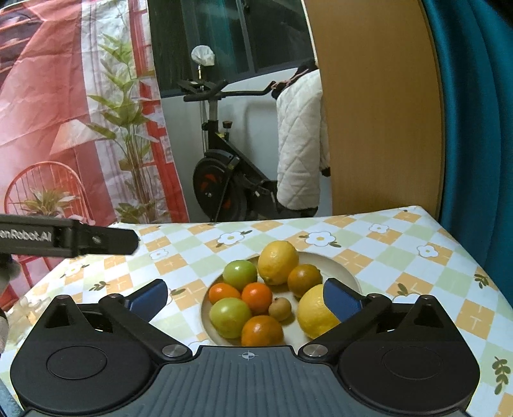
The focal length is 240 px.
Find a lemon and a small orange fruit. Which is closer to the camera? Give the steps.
Lemon: at (314, 316), depth: about 21.0 cm
Small orange fruit: at (257, 294), depth: about 26.7 cm
Depths: 21.0 < 26.7
Closer: lemon
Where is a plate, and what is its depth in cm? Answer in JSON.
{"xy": [330, 268], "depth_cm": 31.0}
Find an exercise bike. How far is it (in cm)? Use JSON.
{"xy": [232, 190], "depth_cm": 133.3}
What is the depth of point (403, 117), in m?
0.42
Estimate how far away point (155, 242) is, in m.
0.53
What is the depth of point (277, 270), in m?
0.30
